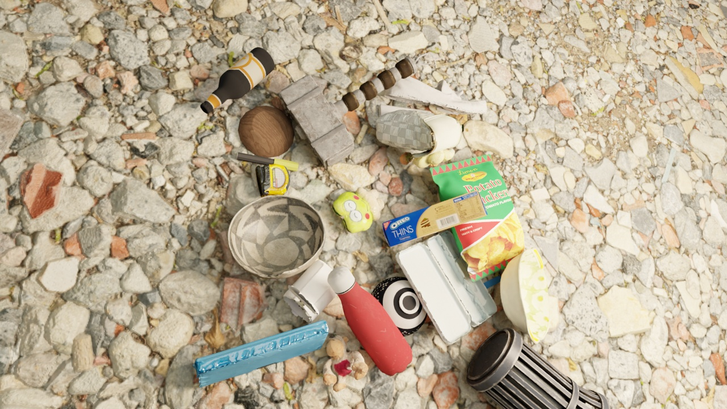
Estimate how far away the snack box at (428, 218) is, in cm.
105.9
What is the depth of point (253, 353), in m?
0.89
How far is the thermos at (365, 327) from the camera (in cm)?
95.5
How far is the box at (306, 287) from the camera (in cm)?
94.8
